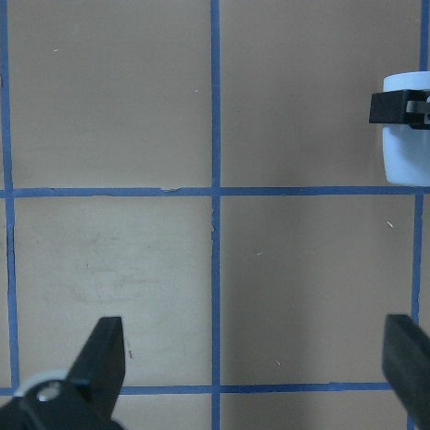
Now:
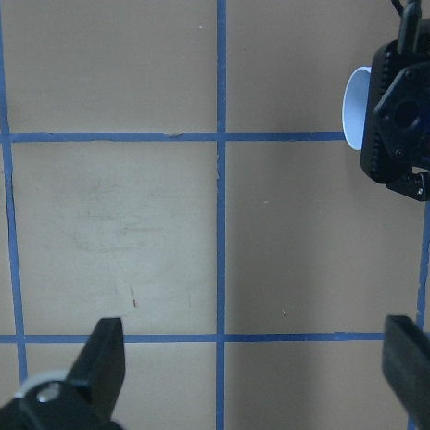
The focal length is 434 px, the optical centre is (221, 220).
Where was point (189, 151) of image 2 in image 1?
[185, 205]
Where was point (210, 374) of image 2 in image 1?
[206, 427]
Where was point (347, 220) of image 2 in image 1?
[338, 271]
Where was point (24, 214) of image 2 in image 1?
[24, 266]
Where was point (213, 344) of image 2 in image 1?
[208, 395]
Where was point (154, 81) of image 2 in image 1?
[152, 140]
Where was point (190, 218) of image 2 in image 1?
[186, 269]
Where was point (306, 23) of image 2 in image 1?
[294, 87]
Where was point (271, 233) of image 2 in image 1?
[264, 284]
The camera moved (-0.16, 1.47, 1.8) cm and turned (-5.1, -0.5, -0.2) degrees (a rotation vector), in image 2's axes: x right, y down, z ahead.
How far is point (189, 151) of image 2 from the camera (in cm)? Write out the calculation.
Same point in image 1: (185, 205)
Lens distortion: small
With the camera's turn undone = (185, 205) rotated by (5.1, 0.5, 0.2) degrees = (189, 166)
Shift in y = 166 - 151 = 15 px
Pixels from centre = 166 - 220 = -54 px
Depth = (focal length × move down - pixels from centre × move ahead) / shift = (434 × 1.47 - (-54) × 1.8) / 15 = (637.98 - (-97.2)) / 15 = 735.18 / 15 = 49.0 cm
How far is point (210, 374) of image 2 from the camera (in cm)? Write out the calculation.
Same point in image 1: (206, 427)
Lens distortion: small
With the camera's turn undone = (206, 427) rotated by (5.1, 0.5, 0.2) degrees = (210, 381)
Shift in y = 381 - 374 = 7 px, too small to triangulate
Estimated depth ≈ 52.8 cm
